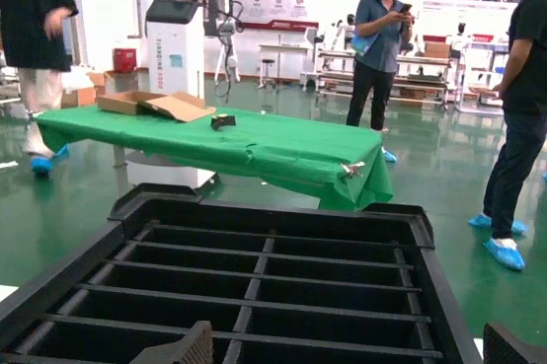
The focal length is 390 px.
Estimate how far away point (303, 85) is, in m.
6.633
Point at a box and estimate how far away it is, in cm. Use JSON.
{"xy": [181, 107], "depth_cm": 159.4}
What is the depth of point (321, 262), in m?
0.390
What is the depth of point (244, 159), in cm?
114.8
